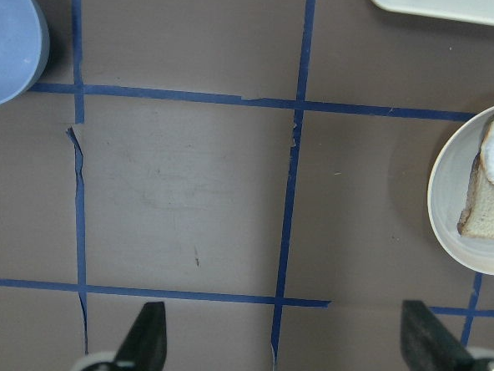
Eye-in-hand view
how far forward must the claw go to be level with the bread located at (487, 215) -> 271 mm
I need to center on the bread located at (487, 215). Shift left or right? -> right
